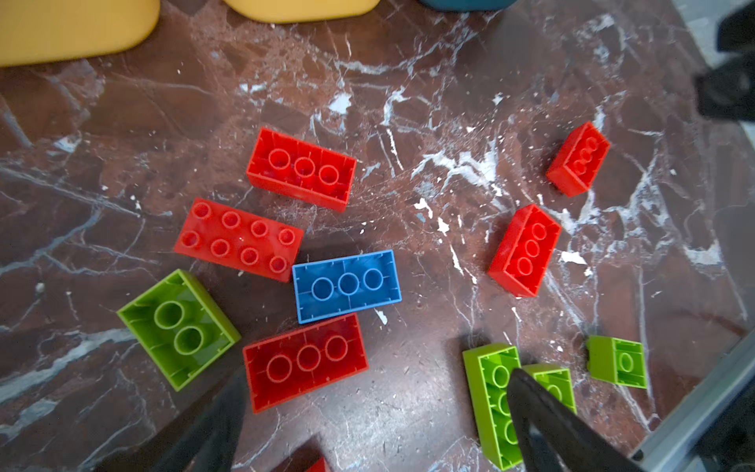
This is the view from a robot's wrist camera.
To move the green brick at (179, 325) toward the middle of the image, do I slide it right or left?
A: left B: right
B
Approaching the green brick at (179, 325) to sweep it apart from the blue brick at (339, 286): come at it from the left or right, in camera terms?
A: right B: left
A
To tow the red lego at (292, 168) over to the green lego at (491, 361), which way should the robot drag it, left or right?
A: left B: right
B
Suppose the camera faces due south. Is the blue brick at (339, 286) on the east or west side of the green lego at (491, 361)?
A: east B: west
A
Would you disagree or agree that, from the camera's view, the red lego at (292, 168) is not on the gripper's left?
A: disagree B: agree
A
